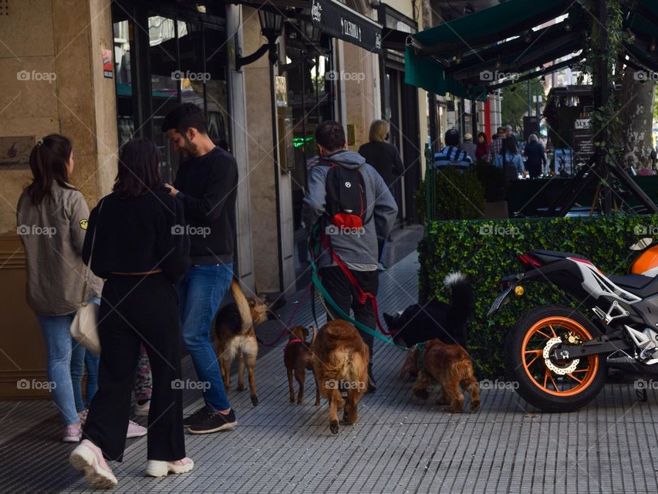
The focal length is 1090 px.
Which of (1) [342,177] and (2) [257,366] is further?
(2) [257,366]

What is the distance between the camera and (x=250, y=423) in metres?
7.16

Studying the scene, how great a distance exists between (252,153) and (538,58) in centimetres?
352

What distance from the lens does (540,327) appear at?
23.1 feet

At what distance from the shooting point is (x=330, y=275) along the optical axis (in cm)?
760

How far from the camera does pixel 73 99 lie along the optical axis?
7.86 m

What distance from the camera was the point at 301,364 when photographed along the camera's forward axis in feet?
24.5

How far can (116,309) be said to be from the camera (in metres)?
5.66

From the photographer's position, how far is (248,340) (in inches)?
300

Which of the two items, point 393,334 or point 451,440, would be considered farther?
point 393,334

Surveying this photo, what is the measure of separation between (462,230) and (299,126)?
8.11m

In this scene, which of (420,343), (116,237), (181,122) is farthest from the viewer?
(420,343)

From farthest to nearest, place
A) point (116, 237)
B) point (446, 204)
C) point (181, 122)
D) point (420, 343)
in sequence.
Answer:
point (446, 204) > point (420, 343) > point (181, 122) > point (116, 237)

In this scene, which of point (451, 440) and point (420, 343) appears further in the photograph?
point (420, 343)

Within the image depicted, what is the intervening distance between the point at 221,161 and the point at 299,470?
194cm

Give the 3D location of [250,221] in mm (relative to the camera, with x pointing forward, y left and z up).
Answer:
(13048, 943, 310)

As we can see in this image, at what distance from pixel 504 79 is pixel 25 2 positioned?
9.58 metres

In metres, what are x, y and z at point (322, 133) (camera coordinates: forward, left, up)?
(7.61, 0.05, 0.80)

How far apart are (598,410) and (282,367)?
285 centimetres

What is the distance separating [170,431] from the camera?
5825 millimetres

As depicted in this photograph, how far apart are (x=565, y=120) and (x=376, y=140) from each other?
8198 millimetres

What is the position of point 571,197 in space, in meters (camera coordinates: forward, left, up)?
(9.03, -2.01, 0.41)

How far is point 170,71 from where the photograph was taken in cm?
1035
